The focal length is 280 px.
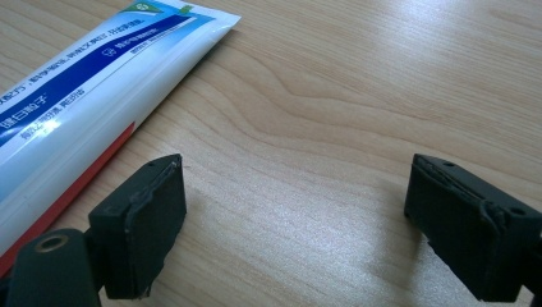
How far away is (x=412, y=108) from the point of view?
125 millimetres

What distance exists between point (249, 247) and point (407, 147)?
0.076 metres

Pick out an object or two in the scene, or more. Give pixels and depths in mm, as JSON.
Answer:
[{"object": "white-and-blue toothpaste tube", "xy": [83, 96], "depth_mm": 96}]

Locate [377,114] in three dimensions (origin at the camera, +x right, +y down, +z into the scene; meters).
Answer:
(0.048, -0.017, 0.124)

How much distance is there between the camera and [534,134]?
0.118 metres

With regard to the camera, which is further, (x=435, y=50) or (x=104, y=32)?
(x=435, y=50)

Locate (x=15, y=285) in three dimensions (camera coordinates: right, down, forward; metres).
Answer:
(-0.043, 0.022, 0.047)

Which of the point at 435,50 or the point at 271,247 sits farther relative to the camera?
the point at 435,50

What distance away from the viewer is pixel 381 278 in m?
0.093

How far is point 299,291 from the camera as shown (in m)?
0.091

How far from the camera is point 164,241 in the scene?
74mm

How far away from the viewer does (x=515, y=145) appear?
0.116 m

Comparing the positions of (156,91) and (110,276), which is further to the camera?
(156,91)

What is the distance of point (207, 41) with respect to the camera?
0.131 m

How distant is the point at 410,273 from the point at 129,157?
115 mm

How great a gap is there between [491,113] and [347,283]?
101mm

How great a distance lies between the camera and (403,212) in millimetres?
103

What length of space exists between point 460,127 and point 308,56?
7.7 centimetres
